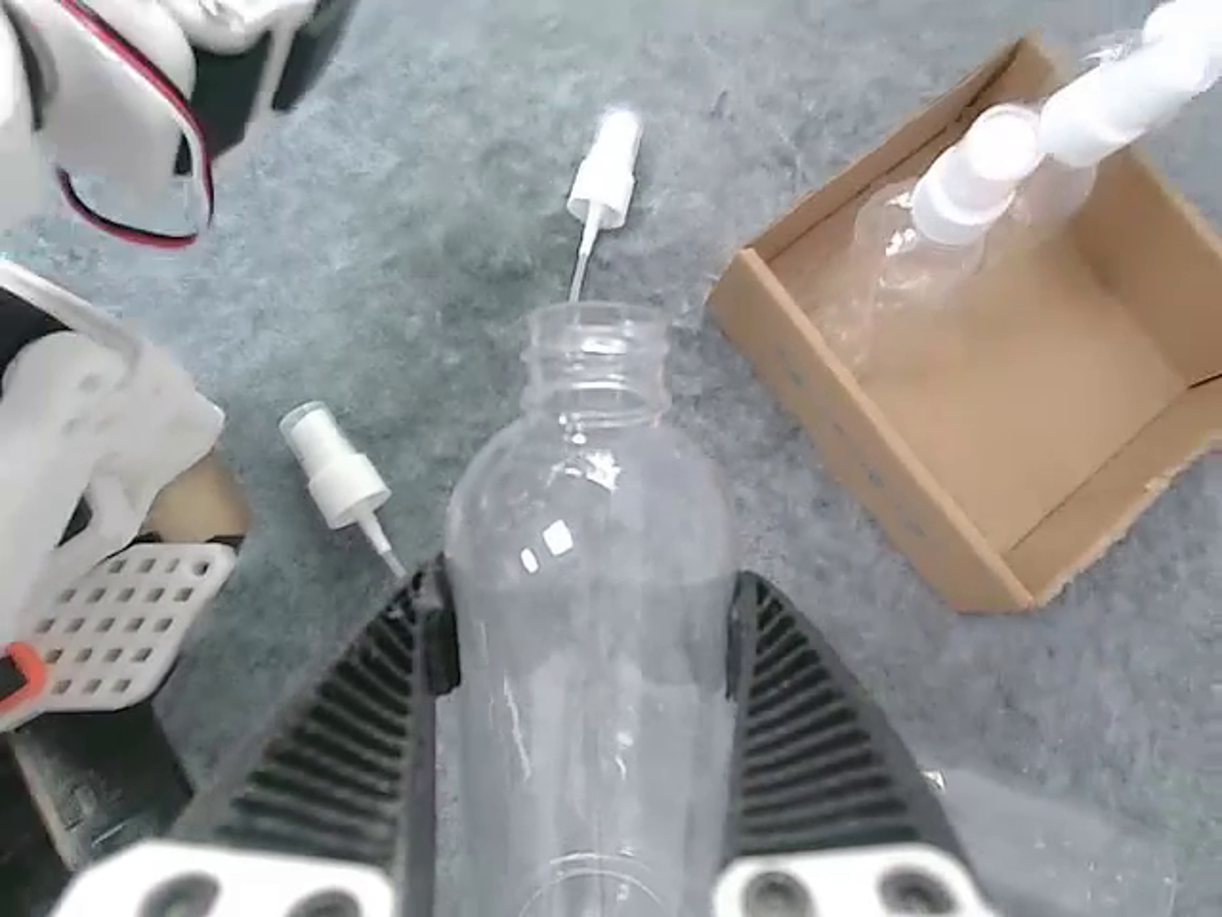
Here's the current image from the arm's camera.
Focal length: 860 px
The segment joining the small white cap at (604, 180) and the brown cardboard box at (1003, 459) has a length of 8 in.
